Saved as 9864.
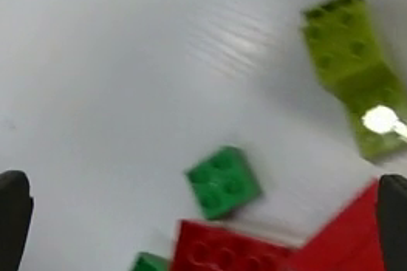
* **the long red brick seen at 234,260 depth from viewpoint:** 325 mm
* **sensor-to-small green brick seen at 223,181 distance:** 339 mm
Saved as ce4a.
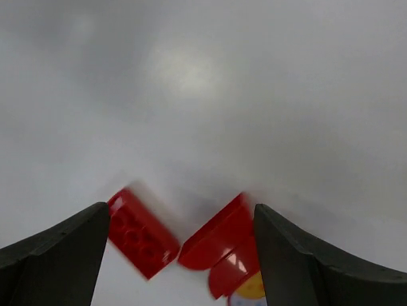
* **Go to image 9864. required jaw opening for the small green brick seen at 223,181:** 36 mm
